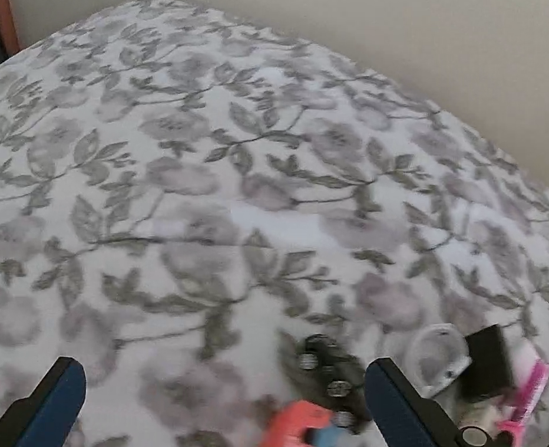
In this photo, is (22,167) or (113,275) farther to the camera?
(22,167)

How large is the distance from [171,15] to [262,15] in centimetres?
15.9

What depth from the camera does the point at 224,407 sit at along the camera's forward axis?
0.215 m

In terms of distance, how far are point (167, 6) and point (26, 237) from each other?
519 millimetres

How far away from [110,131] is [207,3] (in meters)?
0.403

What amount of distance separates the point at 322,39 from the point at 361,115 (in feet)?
0.666

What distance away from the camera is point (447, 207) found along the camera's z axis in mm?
352

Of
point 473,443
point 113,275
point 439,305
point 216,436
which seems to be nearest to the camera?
point 473,443

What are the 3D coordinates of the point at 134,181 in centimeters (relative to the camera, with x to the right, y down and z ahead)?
(-12.7, -4.0, 31.4)

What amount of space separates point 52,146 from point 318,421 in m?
0.363

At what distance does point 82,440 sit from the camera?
0.183 m

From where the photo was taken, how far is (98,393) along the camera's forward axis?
20.5 centimetres

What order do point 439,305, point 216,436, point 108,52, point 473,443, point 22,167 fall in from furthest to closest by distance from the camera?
point 108,52
point 22,167
point 439,305
point 216,436
point 473,443

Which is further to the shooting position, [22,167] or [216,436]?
[22,167]

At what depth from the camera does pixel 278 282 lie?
275 mm

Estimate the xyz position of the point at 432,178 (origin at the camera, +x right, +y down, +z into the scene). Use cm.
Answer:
(17.7, -5.3, 37.7)

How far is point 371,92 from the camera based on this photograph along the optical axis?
46.2 cm

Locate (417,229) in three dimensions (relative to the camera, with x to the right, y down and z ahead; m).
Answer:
(0.131, 0.003, 0.314)

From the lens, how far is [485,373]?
223 mm

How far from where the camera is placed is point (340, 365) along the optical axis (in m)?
0.214

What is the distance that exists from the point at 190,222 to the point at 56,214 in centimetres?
12.6

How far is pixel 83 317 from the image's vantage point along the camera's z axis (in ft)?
0.767
